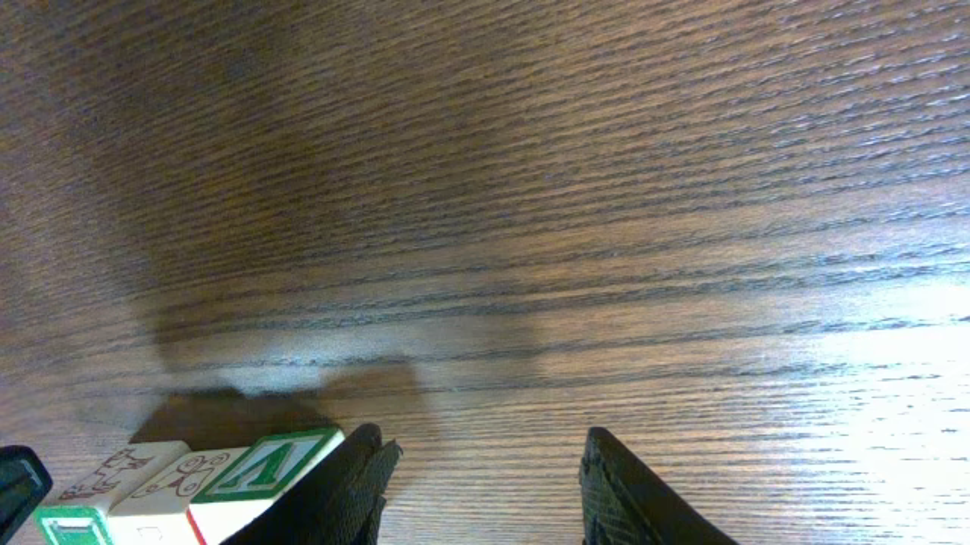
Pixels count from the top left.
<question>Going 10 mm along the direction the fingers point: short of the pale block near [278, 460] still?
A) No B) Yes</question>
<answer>B</answer>
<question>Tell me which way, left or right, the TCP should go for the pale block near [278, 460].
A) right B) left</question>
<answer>B</answer>
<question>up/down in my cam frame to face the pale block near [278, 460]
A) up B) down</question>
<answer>B</answer>
